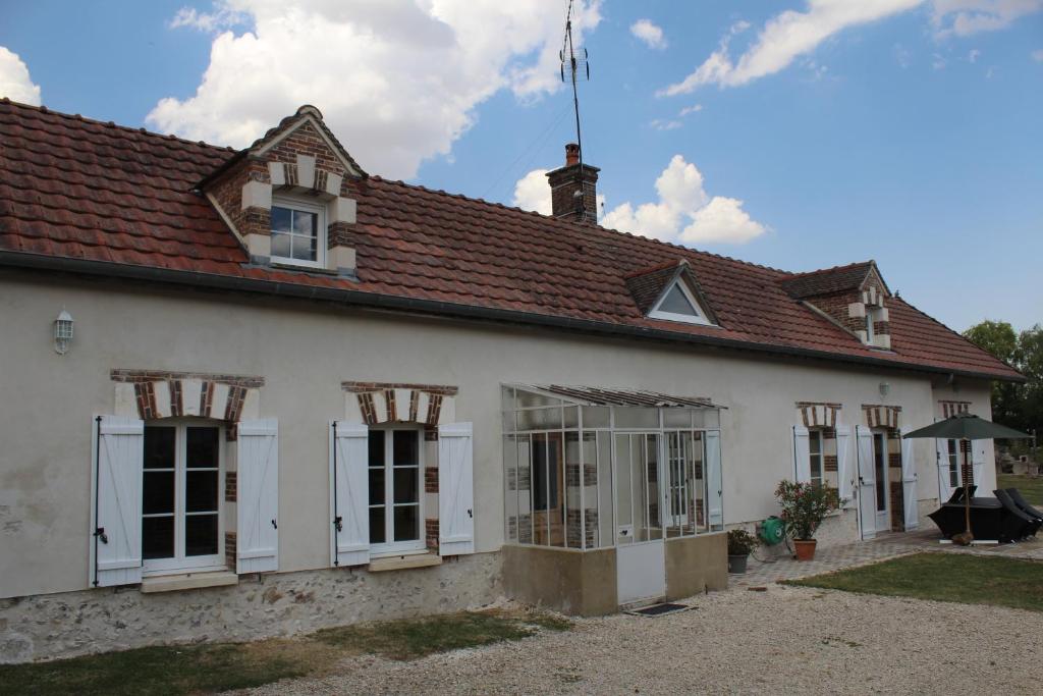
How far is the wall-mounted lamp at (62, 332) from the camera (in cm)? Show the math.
Endpoints: (63, 309), (63, 355)
Physical size ≈ 38.0 cm
Size in the image = 355 - 309 = 46 px
Focal length ≈ 850 px
Distance from the camera = focal length × physical size / size in the image = 850 × 38.0 / 46 = 702.2 cm
